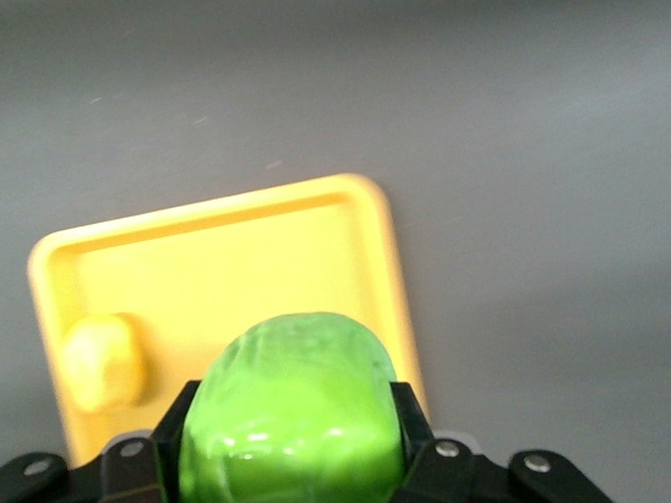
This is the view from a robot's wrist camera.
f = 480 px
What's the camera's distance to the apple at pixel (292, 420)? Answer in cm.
10.9 cm
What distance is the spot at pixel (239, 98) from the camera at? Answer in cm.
42.8 cm
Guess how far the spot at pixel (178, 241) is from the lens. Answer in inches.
17.4 in
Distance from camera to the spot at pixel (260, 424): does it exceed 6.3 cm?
yes
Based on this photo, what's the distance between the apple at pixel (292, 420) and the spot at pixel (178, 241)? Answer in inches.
14.3 in
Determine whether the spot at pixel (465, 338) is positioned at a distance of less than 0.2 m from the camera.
no
